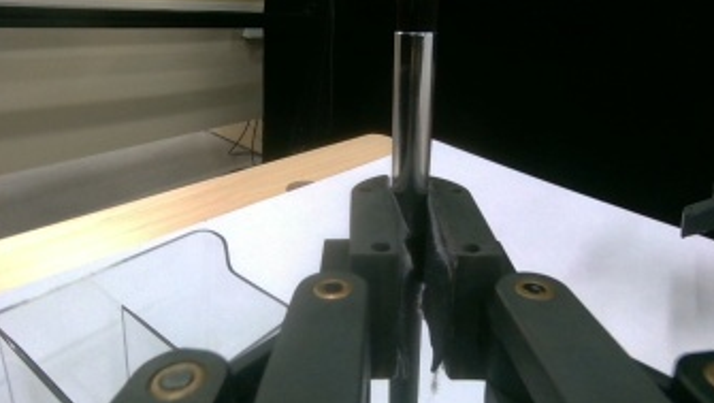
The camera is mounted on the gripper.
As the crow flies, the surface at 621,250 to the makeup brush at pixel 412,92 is 46.5 cm.
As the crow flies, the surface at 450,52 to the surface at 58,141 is 118.9 cm.
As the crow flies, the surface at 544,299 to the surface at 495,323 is 0.8 cm.
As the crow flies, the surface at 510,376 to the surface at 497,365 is 0.4 cm.
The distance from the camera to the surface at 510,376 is 7.1 cm.
